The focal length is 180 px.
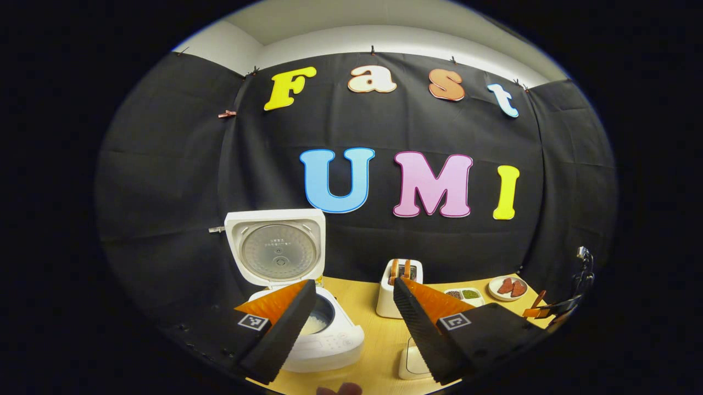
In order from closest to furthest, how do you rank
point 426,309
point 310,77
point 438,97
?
point 426,309 → point 438,97 → point 310,77

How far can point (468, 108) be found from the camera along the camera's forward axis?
0.595m

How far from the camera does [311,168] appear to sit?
74.5cm

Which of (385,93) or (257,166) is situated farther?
(257,166)

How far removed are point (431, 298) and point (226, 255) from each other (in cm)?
107.8

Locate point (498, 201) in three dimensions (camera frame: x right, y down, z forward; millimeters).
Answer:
(687, 3, 615)

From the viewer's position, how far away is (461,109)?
60.6 cm

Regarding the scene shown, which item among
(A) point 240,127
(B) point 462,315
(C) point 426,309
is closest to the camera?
(B) point 462,315

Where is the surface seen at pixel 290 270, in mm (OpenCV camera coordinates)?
(-166, 214, 420)

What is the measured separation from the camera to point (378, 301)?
0.463m

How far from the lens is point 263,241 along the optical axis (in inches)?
14.43

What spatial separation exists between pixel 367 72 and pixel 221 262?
140.6 centimetres

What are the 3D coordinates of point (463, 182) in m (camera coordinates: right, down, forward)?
(0.479, -0.085, 0.644)

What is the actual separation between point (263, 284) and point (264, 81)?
1178mm

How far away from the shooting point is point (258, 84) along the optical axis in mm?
737

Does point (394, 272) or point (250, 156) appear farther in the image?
point (250, 156)

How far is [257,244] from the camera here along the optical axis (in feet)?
1.188

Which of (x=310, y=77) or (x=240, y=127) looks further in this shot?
(x=240, y=127)

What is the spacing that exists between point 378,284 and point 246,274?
55.9 centimetres

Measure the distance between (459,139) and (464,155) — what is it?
8.4 cm

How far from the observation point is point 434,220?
0.682 meters

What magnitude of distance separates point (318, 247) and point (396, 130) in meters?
0.605

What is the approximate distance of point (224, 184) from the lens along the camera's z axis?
78.1cm
